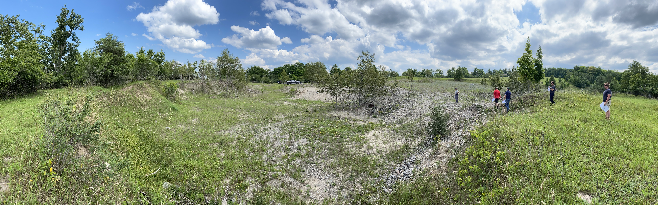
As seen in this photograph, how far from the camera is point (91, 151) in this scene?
6.21 metres

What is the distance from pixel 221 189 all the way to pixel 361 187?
194 inches

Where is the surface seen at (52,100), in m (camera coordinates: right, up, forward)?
(-7.68, 0.05, 5.93)

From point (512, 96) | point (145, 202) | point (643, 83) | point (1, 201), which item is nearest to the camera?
point (1, 201)

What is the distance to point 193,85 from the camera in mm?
41594

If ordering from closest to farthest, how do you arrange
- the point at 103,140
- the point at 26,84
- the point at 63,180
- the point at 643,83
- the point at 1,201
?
the point at 1,201, the point at 63,180, the point at 103,140, the point at 26,84, the point at 643,83

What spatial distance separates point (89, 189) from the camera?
5254 millimetres

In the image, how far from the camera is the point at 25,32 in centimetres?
1367

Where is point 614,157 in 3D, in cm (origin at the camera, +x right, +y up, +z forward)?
(788, -151, 588)

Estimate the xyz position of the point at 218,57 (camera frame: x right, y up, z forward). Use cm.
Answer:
(-2055, 836, 3975)

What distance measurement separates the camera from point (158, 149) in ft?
32.6

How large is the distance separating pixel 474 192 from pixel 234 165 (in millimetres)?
8502

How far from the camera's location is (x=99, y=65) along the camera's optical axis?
18062 mm

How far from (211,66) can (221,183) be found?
43045 millimetres

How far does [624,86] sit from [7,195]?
92719mm

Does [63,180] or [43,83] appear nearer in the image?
[63,180]

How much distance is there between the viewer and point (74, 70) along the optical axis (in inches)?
864

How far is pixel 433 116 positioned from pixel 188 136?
1458 centimetres

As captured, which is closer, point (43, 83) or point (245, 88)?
point (43, 83)

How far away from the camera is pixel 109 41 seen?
2545 centimetres

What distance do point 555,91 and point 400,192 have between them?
838 inches

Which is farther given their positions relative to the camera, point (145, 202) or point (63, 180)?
point (145, 202)

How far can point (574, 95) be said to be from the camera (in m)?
15.7
